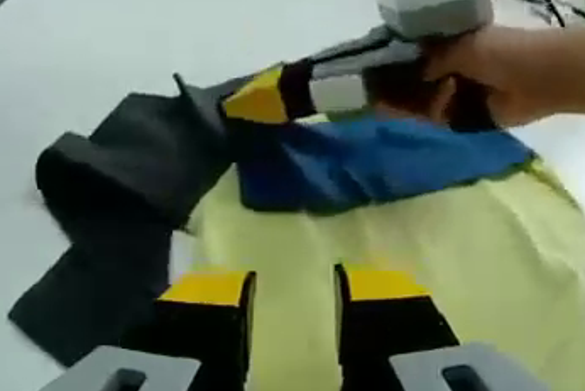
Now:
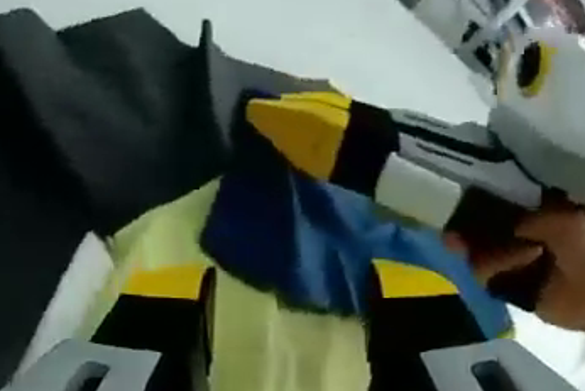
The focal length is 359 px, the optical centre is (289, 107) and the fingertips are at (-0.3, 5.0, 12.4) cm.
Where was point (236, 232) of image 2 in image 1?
[262, 184]
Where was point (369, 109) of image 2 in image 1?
[294, 64]
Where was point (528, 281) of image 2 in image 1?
[480, 104]
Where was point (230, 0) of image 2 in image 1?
[195, 38]
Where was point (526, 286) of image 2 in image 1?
[477, 110]
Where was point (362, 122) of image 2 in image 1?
[288, 75]
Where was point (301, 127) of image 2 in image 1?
[261, 96]
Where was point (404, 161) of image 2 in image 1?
[317, 81]
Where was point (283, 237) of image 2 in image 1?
[292, 173]
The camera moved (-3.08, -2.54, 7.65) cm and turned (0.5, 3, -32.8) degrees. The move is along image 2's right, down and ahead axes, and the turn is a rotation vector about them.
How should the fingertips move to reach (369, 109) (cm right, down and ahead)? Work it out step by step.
Match in image 1: (294, 64)
Lens distortion: small
Corrected for the turn = (294, 64) rotated by (-0.5, -3, 32.8) degrees = (298, 71)
Disparity in x = 298 - 369 = -71 px
Pixels from centre = 298 - 289 = 9 px
Depth = (focal length * move right - pixels from centre * move ahead) / disparity = (359 * (-3.08) - 9 * 7.65) / (-71) = (-1105.72 - 68.85) / (-71) = -1174.57 / (-71) = 16.5 cm
Right of the camera = (x - centre x) * depth / focal length = (369 - 289) * 16.5 / 359 = 3.7 cm
Down from the camera = (y - centre y) * depth / focal length = (109 - 107) * 16.5 / 359 = 0.1 cm
From the fingertips = (right, down, depth) - fingertips = (3.7, 0.1, 16.5) - (-0.3, 5.0, 12.4) = (4.0, -4.9, 4.1) cm
Between the fingers? no
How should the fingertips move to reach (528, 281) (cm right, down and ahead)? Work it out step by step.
Match in image 1: (480, 104)
Lens distortion: too large to triangulate
Depth: about 14.0 cm
Right of the camera: about 12.5 cm
Down from the camera: about 9.1 cm
From the fingertips = (right, down, depth) - fingertips = (12.5, 9.1, 14.0) - (-0.3, 5.0, 12.4) = (12.8, 4.1, 1.6) cm
Between the fingers? no
